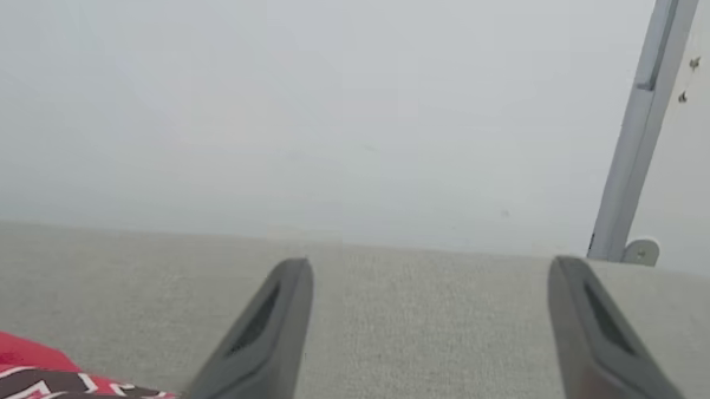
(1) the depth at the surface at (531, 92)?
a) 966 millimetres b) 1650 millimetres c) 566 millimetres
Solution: c
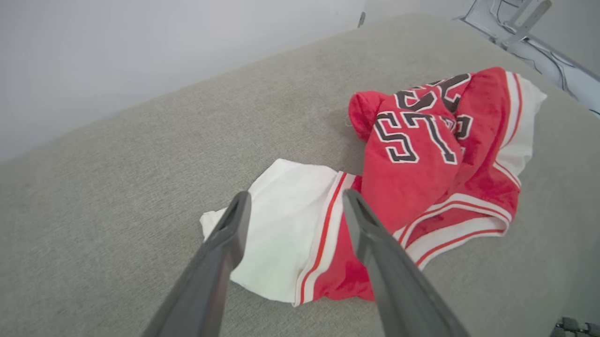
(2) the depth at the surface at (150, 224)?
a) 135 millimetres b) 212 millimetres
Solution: b
